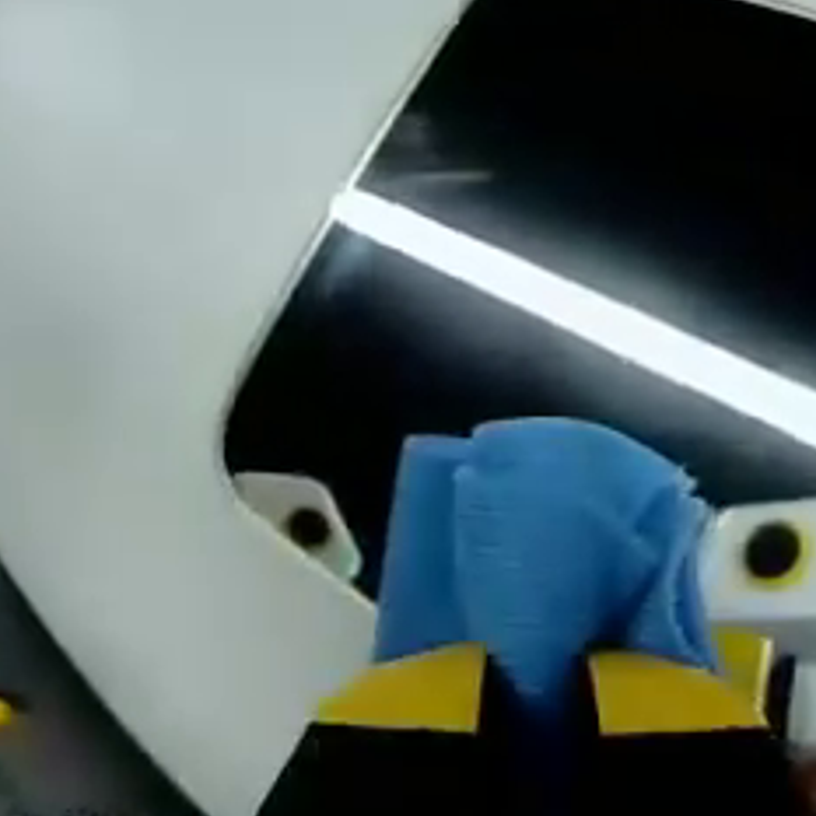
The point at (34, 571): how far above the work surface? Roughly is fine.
It's 0 cm up.
